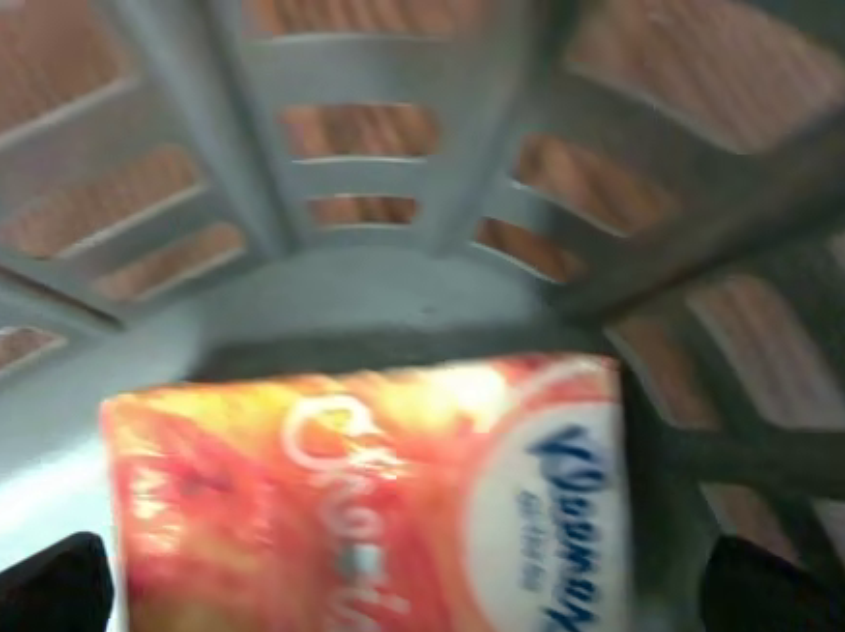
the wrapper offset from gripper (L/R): 0.3 cm left
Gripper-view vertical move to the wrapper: Up
